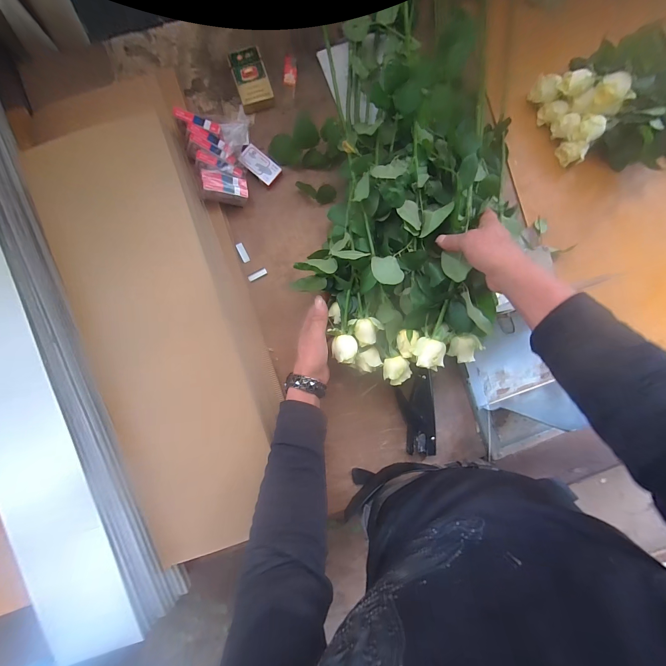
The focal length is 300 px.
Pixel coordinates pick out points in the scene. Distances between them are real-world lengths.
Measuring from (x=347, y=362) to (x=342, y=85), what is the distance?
499 millimetres

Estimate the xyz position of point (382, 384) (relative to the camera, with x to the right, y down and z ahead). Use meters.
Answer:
(0.091, 0.096, 0.547)

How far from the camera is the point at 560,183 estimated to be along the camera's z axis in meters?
0.56

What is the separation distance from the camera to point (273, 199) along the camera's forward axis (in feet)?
1.75

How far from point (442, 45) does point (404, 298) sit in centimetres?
32.4

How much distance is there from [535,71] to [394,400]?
66.4cm

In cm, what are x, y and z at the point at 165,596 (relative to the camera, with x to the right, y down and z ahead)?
(-26.3, 41.4, 46.5)

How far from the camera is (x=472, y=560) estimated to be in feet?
0.74

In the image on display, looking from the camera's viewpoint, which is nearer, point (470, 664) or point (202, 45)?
point (470, 664)

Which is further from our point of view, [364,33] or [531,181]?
[531,181]

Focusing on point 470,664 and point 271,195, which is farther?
point 271,195

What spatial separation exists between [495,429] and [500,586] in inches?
15.75

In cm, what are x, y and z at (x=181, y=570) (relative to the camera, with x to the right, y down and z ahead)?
(-25.6, 40.1, 50.0)

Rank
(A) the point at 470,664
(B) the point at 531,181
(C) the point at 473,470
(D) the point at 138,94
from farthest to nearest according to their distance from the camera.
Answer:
(B) the point at 531,181, (D) the point at 138,94, (C) the point at 473,470, (A) the point at 470,664

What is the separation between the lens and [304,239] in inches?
21.23

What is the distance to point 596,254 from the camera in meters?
0.58

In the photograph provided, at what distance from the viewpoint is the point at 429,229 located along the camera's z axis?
44.9cm

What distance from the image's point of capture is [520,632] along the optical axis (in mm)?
162

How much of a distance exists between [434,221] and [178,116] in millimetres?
434

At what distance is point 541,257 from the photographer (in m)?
0.54

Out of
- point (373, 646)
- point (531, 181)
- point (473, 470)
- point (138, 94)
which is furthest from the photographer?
point (531, 181)

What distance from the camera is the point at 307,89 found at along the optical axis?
53.4cm

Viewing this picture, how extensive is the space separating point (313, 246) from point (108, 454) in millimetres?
473
